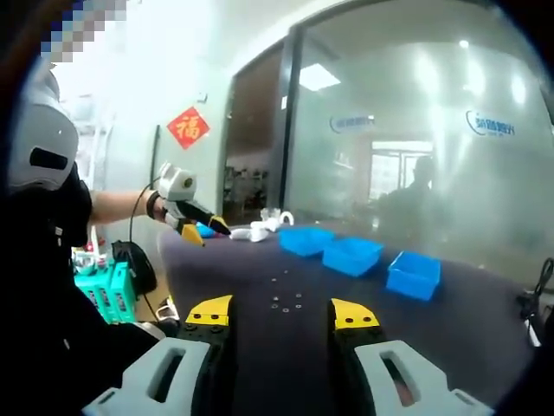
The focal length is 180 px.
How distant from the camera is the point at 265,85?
1.274 metres

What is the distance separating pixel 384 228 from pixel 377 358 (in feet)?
2.330

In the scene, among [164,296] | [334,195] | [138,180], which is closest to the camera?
[334,195]

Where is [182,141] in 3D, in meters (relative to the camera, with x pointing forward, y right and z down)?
(1.454, -0.990, -0.692)

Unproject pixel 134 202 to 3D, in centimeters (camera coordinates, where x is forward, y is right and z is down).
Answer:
(30.9, -34.0, -2.7)

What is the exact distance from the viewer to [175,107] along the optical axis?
4.306ft

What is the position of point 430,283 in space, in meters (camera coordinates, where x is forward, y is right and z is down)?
(0.253, 0.278, 0.134)

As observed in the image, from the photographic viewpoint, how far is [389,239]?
645mm

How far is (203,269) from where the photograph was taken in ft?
1.206

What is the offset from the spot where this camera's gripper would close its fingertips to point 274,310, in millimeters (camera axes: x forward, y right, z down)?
(134, -29, 97)

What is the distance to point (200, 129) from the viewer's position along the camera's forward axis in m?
1.527

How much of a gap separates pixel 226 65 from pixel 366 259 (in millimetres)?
2259

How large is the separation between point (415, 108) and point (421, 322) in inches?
28.48

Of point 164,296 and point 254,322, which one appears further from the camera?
point 164,296

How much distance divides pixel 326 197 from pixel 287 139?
419 millimetres

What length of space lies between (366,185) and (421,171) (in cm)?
24.3

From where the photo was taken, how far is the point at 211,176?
5.579ft

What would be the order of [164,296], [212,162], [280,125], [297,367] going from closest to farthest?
[297,367], [280,125], [164,296], [212,162]

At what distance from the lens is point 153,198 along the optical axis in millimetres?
319

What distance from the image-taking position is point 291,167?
3.376 feet

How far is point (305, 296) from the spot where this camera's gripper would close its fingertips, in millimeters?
206

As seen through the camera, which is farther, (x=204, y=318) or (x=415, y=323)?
(x=415, y=323)

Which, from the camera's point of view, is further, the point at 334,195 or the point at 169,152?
the point at 169,152

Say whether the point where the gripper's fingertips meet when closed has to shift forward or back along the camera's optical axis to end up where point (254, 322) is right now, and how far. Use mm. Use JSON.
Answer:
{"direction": "forward", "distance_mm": 99}

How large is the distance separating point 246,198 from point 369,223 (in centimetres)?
112.5

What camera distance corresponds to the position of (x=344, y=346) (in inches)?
2.37

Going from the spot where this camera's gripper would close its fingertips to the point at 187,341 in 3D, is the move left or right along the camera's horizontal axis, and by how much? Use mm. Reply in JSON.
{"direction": "left", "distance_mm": 48}
